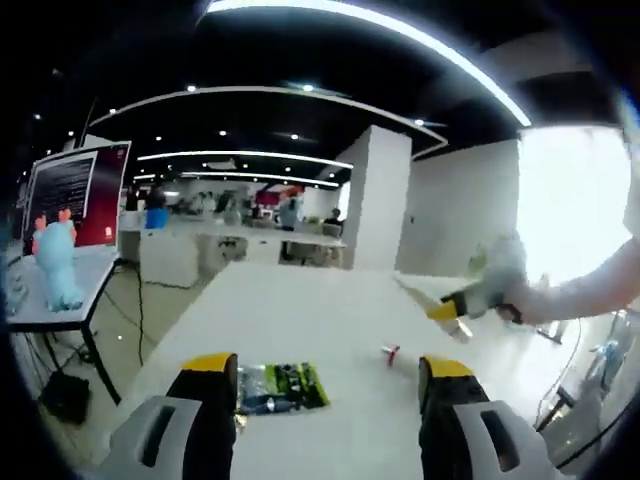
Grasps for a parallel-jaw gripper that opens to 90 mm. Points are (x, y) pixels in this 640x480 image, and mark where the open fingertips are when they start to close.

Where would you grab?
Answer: [[378, 358], [400, 354]]

